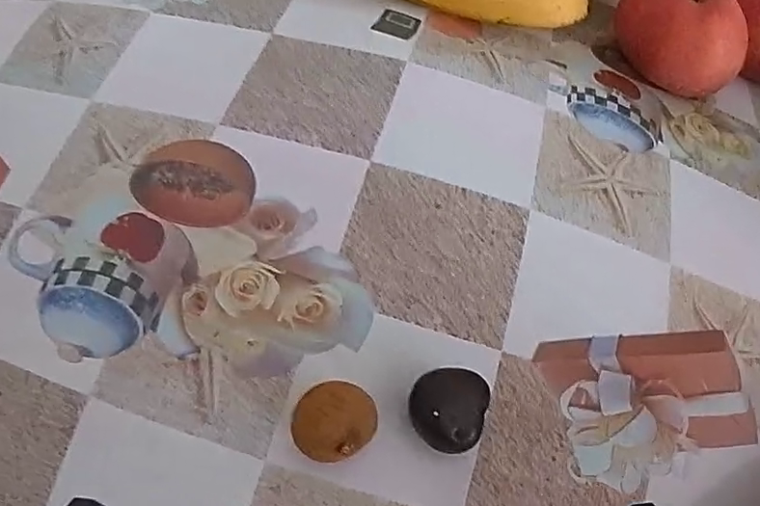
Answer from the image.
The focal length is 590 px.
If a box is put right beside the dark fruit at (449, 409) on its right-hand side in the picture, is it horizontally closer to the small brown fruit at (334, 420) than the dark fruit at (449, 409) is?
No

Nudge the dark fruit at (449, 409) a little rightward in the picture: are the small brown fruit at (334, 420) and the dark fruit at (449, 409) then closer together or further apart?
Further apart

